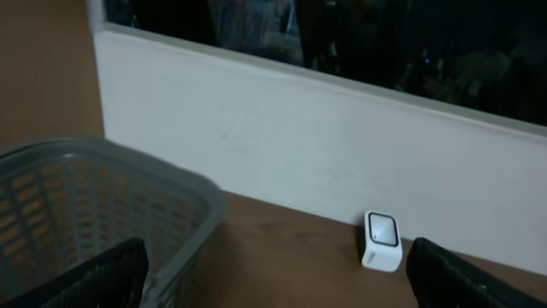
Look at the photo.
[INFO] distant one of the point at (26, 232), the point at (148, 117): The point at (148, 117).
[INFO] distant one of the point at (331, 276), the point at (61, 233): The point at (331, 276).
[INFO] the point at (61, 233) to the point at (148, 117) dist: 36.8 centimetres.
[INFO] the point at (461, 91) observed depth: 64.3 centimetres.
